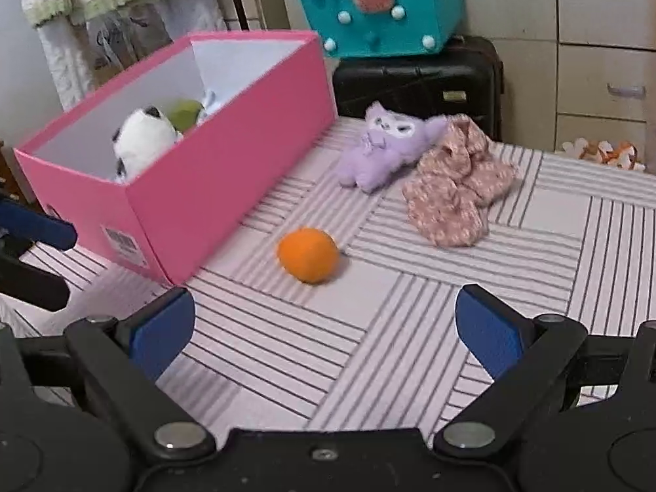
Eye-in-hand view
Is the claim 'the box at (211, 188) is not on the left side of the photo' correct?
no
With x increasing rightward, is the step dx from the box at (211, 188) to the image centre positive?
yes
